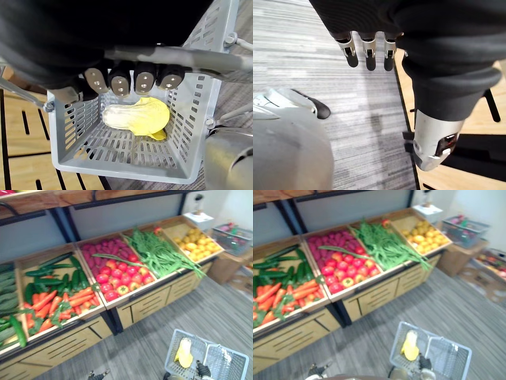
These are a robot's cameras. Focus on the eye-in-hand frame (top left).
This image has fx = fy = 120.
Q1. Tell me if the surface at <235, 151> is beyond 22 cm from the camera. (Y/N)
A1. N

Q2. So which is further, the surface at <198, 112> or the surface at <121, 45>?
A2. I think the surface at <198, 112>.

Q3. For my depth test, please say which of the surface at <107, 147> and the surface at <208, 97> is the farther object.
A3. The surface at <107, 147>.

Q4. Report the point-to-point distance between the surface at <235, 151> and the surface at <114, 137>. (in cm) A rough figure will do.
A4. ~26 cm

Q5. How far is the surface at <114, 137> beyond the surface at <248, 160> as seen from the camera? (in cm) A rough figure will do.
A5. The surface at <114, 137> is farther by 23 cm.

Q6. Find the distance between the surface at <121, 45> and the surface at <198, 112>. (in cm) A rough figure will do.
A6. I get 19 cm.

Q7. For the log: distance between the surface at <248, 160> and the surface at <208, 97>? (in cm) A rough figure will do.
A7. About 9 cm, straight-line.

